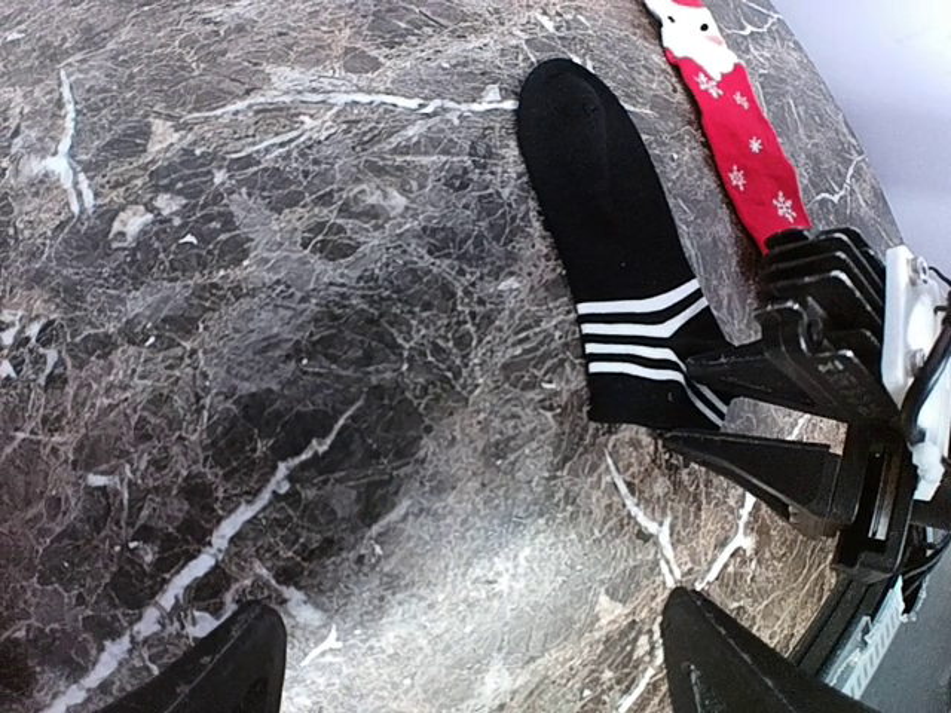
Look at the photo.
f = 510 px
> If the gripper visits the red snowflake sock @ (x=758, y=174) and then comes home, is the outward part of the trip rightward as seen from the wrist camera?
yes
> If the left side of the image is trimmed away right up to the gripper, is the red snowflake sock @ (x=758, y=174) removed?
no
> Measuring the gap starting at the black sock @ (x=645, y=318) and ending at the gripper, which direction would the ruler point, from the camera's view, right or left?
left
